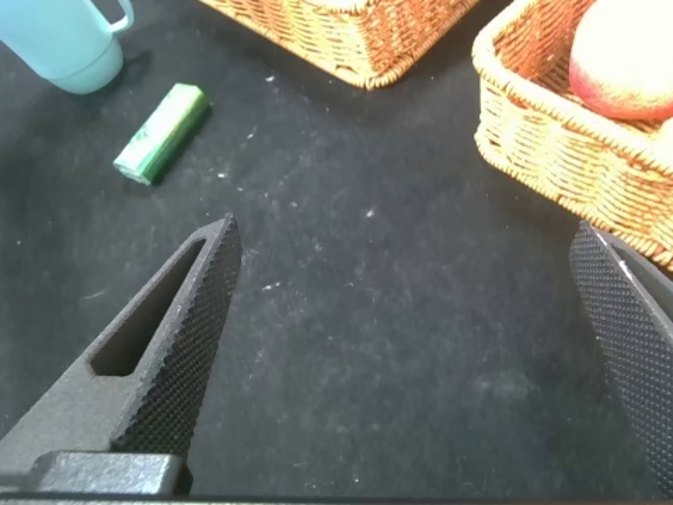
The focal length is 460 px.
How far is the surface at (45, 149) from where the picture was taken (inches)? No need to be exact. 16 in.
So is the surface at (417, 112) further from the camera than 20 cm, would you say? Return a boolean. True
